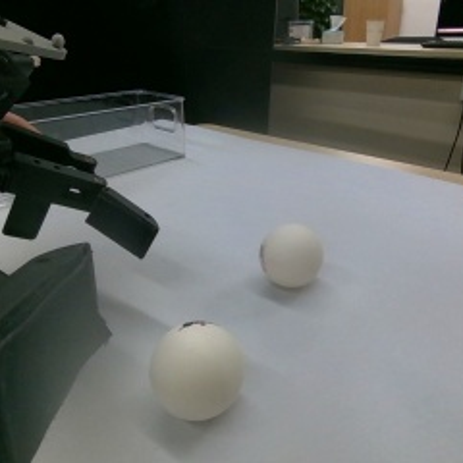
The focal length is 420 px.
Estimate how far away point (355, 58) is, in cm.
161.5
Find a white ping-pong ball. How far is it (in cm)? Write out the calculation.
Position in the image: (197, 361)
Opposite edges: (197, 323), (197, 419)
Span in pixels = 419 - 323 = 96 px
Actual span: about 3.7 cm
Depth = focal length * actual span / span in pixels = 420 * 3.7 / 96 = 16.2 cm
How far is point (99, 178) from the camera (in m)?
0.236
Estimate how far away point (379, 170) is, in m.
0.469
